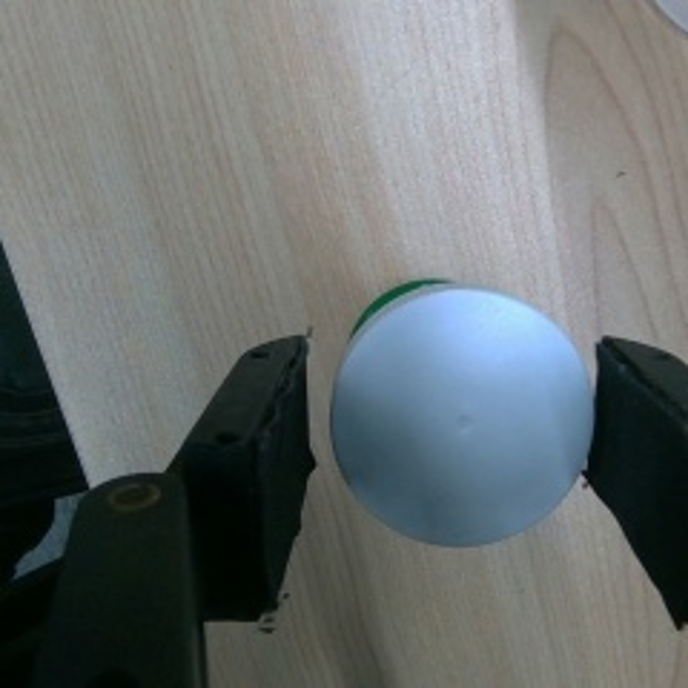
Q: What's the camera depth reading for the white cap? A rough figure will do.
A: 8 cm
Q: How wide must the gripper open to fit around the white cap? A rough figure will do.
A: 4 cm
